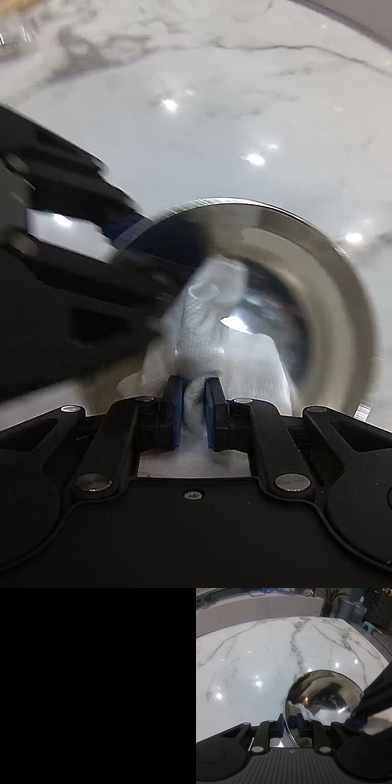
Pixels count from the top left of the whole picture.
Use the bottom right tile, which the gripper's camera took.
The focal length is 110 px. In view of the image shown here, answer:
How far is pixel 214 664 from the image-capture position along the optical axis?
9.17 inches

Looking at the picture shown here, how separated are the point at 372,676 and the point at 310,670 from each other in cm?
20.8

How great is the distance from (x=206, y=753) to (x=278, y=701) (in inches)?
6.54

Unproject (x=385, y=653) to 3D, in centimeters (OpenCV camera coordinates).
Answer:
(147.5, -52.8, 136.3)

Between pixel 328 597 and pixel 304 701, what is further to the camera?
pixel 328 597

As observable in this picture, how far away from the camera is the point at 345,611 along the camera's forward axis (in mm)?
1340

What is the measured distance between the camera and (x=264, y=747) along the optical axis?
6.1 centimetres

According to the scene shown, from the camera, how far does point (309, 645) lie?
0.32 metres

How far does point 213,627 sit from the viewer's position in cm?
93.9

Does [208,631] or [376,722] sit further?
[208,631]

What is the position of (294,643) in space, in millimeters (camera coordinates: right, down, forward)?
(0, -122, 314)

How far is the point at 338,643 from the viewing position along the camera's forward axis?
0.36m

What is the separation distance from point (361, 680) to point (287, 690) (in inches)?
8.09

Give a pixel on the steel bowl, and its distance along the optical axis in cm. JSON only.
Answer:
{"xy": [320, 693], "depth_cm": 19.8}

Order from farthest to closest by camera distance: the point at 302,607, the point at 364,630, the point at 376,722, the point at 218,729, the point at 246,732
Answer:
1. the point at 364,630
2. the point at 302,607
3. the point at 376,722
4. the point at 218,729
5. the point at 246,732

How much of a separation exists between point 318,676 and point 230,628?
36.2 centimetres

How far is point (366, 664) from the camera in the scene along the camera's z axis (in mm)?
326

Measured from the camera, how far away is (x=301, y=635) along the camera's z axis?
0.35 metres

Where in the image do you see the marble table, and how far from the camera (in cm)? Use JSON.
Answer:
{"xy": [243, 663], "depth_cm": 24.7}
